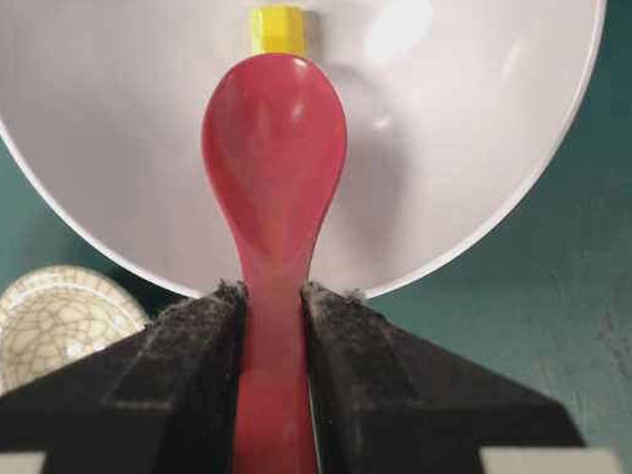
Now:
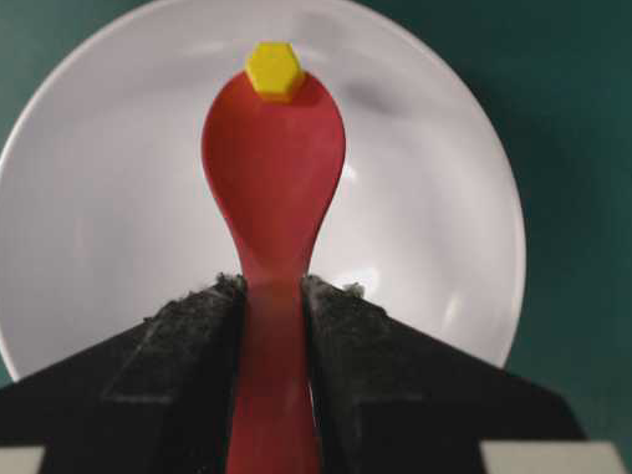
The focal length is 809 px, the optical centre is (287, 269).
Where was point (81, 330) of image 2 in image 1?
[93, 66]
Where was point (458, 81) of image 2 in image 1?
out of view
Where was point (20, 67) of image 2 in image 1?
out of view
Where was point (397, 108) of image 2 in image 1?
out of view
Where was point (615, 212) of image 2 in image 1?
out of view
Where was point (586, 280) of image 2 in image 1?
out of view
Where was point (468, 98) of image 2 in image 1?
out of view
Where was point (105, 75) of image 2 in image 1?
out of view
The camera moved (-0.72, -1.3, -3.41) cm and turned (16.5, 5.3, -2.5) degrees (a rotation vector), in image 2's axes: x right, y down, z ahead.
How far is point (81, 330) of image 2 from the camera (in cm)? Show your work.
In image 1: (93, 66)
Lens distortion: small
Without the rotation = (93, 66) rotated by (-16.5, -5.3, 2.5) degrees = (23, 291)
Parallax in x = 23 − 81 = -58 px
Pixels from centre = 23 − 287 = -264 px
Depth = (focal length × move right − pixels from centre × move ahead) / parallax = (809 × (-0.72) − (-264) × (-3.41)) / (-58) = (-582.48 − 900.24) / (-58) = -1482.72 / (-58) = 25.6 cm
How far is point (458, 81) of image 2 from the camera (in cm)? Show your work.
In image 1: out of view, so can't triangulate
Depth by eye ≈ 22.0 cm
